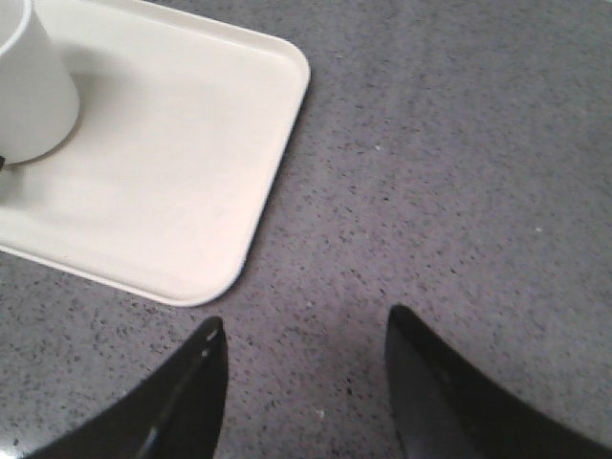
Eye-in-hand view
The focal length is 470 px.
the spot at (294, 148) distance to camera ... 34.3 cm.
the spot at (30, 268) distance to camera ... 29.0 cm.
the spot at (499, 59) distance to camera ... 39.5 cm.
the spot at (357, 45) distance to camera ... 39.2 cm.
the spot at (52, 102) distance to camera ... 29.4 cm.
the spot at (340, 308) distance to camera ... 29.3 cm.
